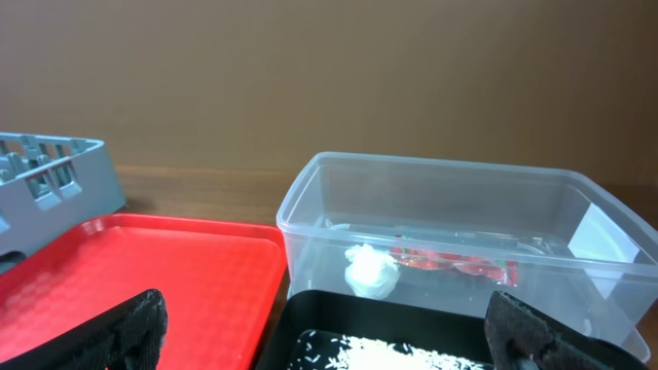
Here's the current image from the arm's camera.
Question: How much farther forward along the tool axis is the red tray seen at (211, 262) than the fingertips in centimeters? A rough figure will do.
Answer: 25 cm

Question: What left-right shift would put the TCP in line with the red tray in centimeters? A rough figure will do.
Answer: 14 cm to the left

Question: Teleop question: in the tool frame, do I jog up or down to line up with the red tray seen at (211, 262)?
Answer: down

